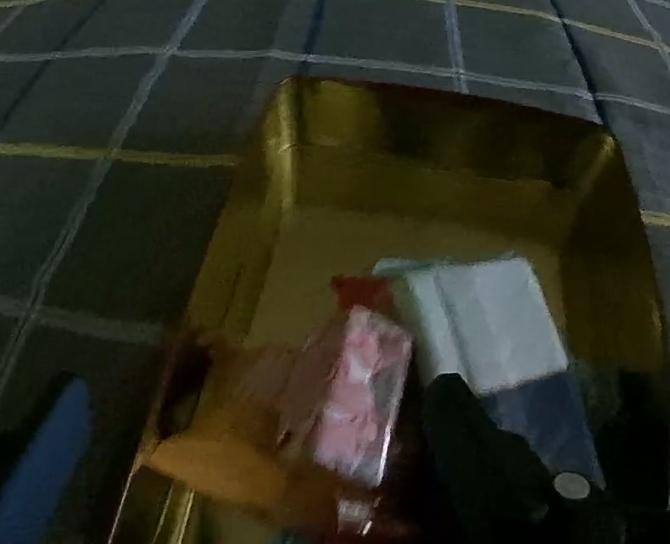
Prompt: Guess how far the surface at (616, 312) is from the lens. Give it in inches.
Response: 8.5 inches.

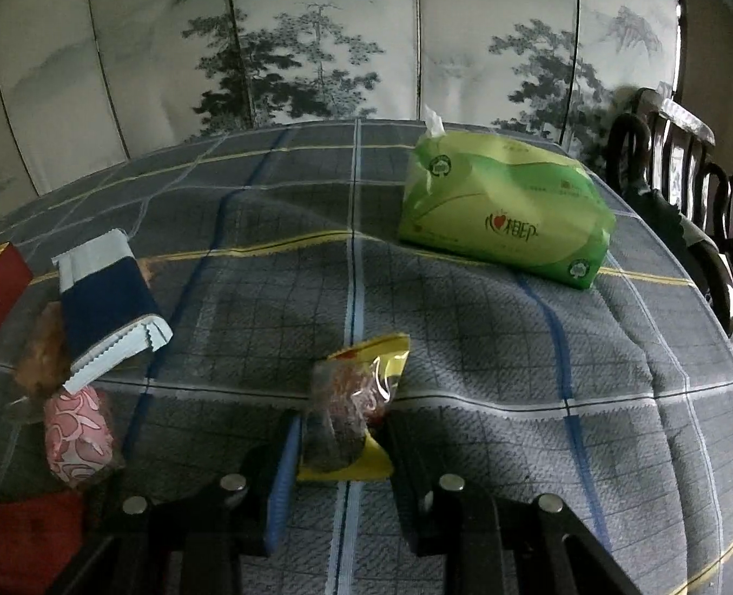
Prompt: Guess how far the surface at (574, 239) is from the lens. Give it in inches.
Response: 6.6 inches.

